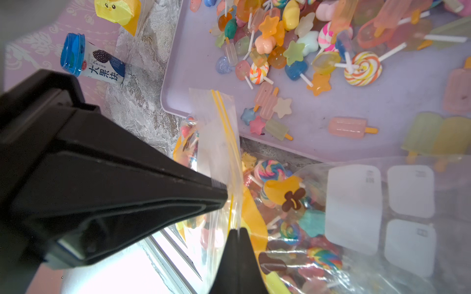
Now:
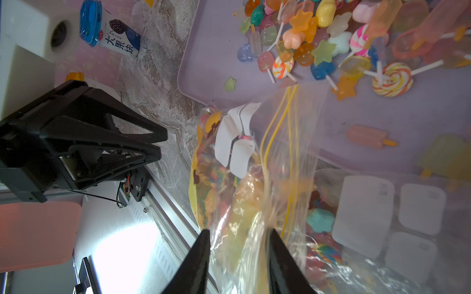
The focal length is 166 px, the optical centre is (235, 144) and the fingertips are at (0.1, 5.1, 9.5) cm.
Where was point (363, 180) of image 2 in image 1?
[347, 170]
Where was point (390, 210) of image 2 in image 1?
[379, 198]
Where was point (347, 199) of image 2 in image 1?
[334, 193]
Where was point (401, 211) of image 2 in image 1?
[391, 197]
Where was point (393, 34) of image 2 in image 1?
[356, 27]
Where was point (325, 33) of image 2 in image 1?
[293, 35]
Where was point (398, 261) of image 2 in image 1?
[399, 255]
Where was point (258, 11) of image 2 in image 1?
[230, 25]
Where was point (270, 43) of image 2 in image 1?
[246, 52]
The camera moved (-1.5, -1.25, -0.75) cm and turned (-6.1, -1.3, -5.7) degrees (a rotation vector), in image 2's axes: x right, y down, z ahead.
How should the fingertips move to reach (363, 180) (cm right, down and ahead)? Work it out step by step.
Same point in image 1: (347, 170)
Lens distortion: small
With the camera's turn undone = (347, 170) rotated by (6.1, 1.3, 5.7) degrees = (349, 164)
Parallax in y = 164 - 180 = -16 px
Pixels from centre = 164 - 144 = 20 px
Depth = (focal length * move down - pixels from centre * move ahead) / parallax = (166 * (-1.25) - 20 * (-0.75)) / (-16) = (-207.5 - (-15)) / (-16) = -192.5 / (-16) = 12.0 cm
Right of the camera = (x - centre x) * depth / focal length = (363 - 235) * 12.0 / 166 = 9.3 cm
Down from the camera = (y - centre y) * depth / focal length = (180 - 144) * 12.0 / 166 = 2.6 cm
Offset = (right, down, depth) - fingertips = (9.3, 2.6, 12.0) - (0.1, 5.1, 9.5) = (9.2, -2.5, 2.5) cm
Between the fingers? no
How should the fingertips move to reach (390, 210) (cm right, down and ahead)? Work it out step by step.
Same point in image 1: (379, 198)
Lens distortion: small
With the camera's turn undone = (379, 198) rotated by (6.1, 1.3, 5.7) degrees = (376, 194)
Parallax in y = 194 - 210 = -16 px
Pixels from centre = 194 - 144 = 50 px
Depth = (focal length * move down - pixels from centre * move ahead) / parallax = (166 * (-1.25) - 50 * (-0.75)) / (-16) = (-207.5 - (-37.5)) / (-16) = -170 / (-16) = 10.6 cm
Right of the camera ~ 10.0 cm
Down from the camera ~ 4.0 cm
Offset = (right, down, depth) - fingertips = (10.0, 4.0, 10.6) - (0.1, 5.1, 9.5) = (9.9, -1.1, 1.1) cm
Between the fingers? no
